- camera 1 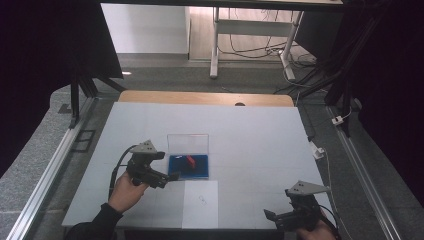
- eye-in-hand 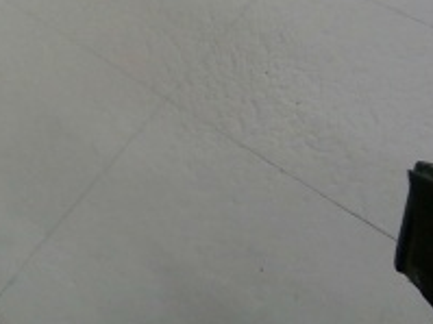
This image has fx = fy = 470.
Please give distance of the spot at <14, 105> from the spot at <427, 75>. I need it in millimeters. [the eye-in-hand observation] 169 mm.
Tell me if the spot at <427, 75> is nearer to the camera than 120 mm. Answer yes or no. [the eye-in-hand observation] No.
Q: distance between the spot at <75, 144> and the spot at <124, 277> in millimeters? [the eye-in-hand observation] 57 mm.
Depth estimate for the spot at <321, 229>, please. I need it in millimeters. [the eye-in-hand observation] 177 mm.
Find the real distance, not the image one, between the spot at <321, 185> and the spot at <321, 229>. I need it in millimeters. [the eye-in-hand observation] 16 mm.
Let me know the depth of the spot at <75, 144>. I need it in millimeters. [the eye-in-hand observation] 183 mm.
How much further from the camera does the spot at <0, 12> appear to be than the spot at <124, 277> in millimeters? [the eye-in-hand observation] 46 mm.
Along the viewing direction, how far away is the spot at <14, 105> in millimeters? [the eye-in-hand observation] 189 mm.
